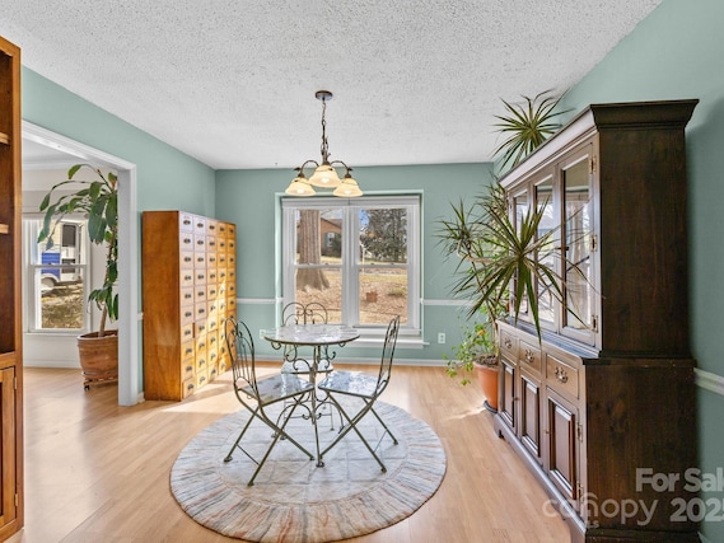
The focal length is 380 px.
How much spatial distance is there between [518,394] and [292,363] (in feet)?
5.54

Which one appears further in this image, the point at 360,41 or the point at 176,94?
the point at 176,94

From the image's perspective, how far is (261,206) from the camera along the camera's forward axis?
4.95 metres

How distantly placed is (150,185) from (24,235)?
257 centimetres

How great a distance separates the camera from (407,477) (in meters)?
2.26

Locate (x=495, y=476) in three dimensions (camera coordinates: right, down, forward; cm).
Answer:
(82, 125, 232)

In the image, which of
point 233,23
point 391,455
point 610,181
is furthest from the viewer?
point 391,455

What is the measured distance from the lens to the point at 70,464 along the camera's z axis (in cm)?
244

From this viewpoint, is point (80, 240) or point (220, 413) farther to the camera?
point (80, 240)

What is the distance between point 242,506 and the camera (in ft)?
6.52

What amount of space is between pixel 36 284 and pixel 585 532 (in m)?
6.11

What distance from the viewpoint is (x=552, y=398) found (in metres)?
1.96

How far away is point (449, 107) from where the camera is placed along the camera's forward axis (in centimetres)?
300

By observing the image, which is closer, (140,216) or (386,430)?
(386,430)

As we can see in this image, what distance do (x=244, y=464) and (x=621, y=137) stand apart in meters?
2.71

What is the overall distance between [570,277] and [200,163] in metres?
4.27

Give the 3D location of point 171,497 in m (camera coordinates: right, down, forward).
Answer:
(-1.06, 1.26, 2.09)

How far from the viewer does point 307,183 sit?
2760 mm

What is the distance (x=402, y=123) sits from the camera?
3.34 meters

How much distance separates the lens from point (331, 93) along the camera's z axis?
2.71 m

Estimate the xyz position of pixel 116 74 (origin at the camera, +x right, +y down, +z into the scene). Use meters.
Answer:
(-1.61, -1.29, 2.47)

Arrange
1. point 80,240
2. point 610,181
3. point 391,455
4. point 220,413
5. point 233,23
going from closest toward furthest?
point 610,181
point 233,23
point 391,455
point 220,413
point 80,240

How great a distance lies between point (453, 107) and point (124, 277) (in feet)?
10.6
